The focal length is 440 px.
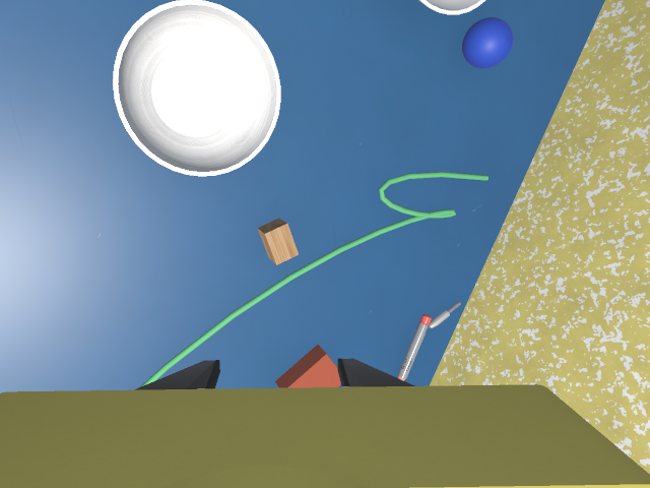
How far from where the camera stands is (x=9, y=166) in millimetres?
273

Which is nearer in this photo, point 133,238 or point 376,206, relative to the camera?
point 133,238

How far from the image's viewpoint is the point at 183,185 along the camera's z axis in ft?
1.066

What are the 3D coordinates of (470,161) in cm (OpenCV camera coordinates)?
(14.0, -8.0, 43.7)

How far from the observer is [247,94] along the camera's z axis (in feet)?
1.044

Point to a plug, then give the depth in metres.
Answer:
[443, 316], 0.466 metres

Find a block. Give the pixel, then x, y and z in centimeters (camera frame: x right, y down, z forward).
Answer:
[278, 241], at (-3.7, -0.2, 34.9)

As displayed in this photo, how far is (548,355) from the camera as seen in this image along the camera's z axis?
26.80 inches

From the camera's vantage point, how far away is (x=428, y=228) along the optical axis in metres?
0.436

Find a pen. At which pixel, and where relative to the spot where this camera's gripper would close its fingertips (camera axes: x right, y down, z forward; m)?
(414,347), offset (0.108, 0.062, 0.302)

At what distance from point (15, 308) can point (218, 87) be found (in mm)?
215

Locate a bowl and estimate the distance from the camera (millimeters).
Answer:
(196, 87), 308 millimeters

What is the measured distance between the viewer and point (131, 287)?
0.327 m

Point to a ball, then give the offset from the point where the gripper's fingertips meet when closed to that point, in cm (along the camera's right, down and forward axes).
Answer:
(488, 43), offset (14.8, -20.6, 21.1)

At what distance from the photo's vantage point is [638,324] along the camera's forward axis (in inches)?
23.58

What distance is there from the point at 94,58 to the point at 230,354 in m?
0.251

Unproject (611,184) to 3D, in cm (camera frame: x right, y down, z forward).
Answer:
(41.9, -8.7, 68.0)

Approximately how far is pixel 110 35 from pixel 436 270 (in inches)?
13.79

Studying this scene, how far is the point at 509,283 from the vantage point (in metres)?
0.772

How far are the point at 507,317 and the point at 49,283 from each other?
682 mm
